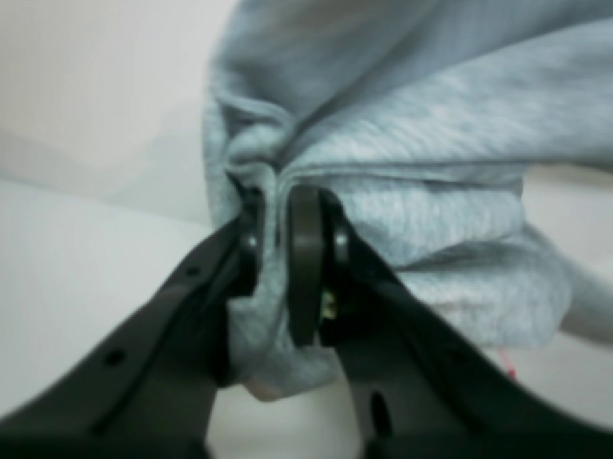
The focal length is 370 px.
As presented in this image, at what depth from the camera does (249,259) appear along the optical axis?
0.096 metres

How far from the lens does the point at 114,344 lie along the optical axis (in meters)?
0.063

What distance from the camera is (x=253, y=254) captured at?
96 mm

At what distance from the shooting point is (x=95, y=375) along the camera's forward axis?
0.056 meters

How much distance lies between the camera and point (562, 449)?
0.133 feet

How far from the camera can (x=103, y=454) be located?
0.126 ft
